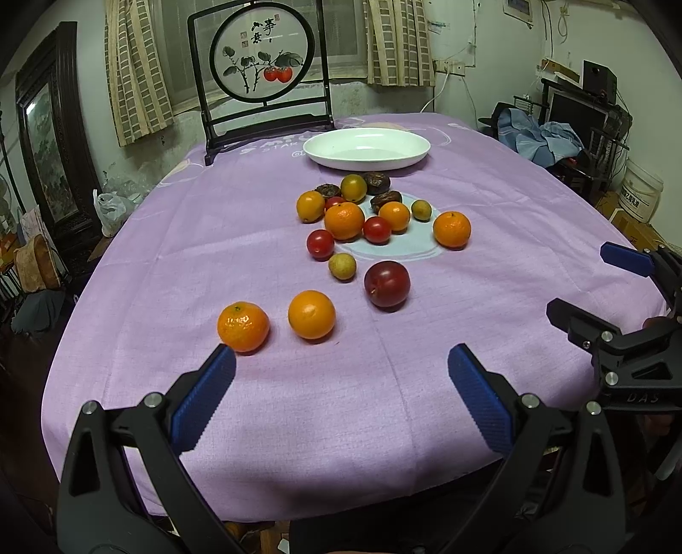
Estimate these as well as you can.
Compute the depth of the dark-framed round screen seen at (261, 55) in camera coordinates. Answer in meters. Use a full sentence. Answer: The dark-framed round screen seen at (261, 55) lies at roughly 0.465 meters from the camera.
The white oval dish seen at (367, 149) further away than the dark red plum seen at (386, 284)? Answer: yes
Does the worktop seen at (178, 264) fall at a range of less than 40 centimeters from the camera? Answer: yes
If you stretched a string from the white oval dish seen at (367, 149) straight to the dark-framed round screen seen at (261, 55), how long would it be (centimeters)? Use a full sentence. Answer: The dark-framed round screen seen at (261, 55) lies at a distance from the white oval dish seen at (367, 149) of about 38.0 centimeters.
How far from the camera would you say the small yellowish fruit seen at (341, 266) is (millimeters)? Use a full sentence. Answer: Seen from the camera, the small yellowish fruit seen at (341, 266) lies at a depth of 234 millimeters.
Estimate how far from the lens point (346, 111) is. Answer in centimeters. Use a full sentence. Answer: Point (346, 111) appears at a camera distance of 113.8 centimeters.
